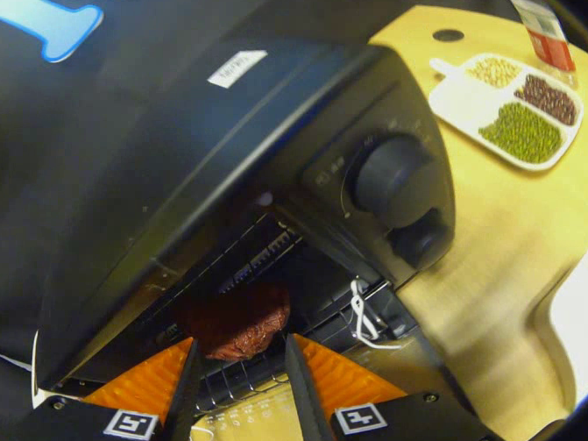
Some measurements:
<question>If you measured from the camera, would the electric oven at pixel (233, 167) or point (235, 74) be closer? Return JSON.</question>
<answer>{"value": "electric oven at pixel (233, 167)"}</answer>
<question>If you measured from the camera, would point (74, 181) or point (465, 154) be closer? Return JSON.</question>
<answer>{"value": "point (465, 154)"}</answer>
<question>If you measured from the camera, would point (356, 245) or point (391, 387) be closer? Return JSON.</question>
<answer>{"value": "point (391, 387)"}</answer>
